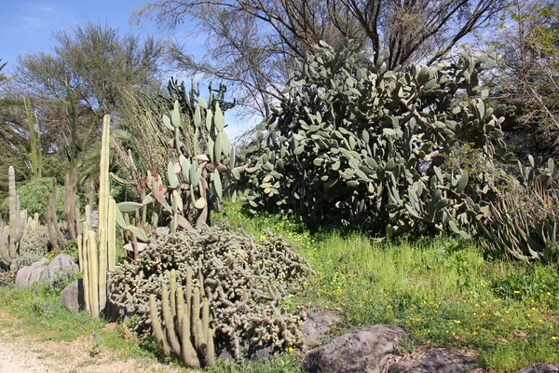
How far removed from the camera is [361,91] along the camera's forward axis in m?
8.06

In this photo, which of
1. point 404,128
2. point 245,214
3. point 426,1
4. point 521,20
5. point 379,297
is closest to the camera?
point 379,297

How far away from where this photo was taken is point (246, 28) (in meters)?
15.2

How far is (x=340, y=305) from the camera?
5.40 meters

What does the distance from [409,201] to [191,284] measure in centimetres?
337

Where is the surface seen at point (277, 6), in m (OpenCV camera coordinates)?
(-0.06, -4.66, 13.99)

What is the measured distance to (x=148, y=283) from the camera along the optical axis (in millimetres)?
5758

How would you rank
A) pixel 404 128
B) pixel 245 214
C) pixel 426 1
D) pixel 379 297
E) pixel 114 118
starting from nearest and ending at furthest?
pixel 379 297
pixel 404 128
pixel 245 214
pixel 426 1
pixel 114 118

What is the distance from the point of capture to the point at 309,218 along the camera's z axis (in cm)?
881

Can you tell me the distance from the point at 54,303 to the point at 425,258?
463 cm

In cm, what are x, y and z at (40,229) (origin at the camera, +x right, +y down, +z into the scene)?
(-455, 83, 1033)

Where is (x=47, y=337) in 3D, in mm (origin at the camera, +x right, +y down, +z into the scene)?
(-2510, 1631, 5875)

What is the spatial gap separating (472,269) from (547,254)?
0.77 m

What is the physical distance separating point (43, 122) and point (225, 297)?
20.3 m

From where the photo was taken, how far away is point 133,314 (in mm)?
5996

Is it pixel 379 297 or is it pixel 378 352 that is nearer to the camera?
pixel 378 352

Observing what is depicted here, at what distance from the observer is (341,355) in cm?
441

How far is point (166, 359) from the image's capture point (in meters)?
4.97

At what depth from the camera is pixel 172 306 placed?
489 centimetres

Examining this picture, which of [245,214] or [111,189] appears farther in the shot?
[111,189]

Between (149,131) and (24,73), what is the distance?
14579 mm

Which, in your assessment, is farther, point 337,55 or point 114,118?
point 114,118

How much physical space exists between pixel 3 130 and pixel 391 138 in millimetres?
18200
